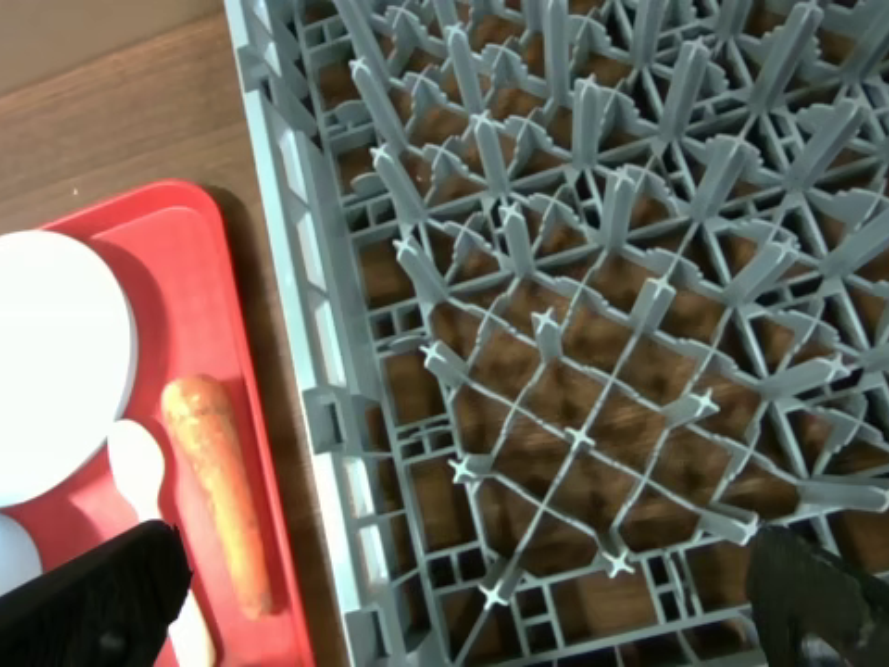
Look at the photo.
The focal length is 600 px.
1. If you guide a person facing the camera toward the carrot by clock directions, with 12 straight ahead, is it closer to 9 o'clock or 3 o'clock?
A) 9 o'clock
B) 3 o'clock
B
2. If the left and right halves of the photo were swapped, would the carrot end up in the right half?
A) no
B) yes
B
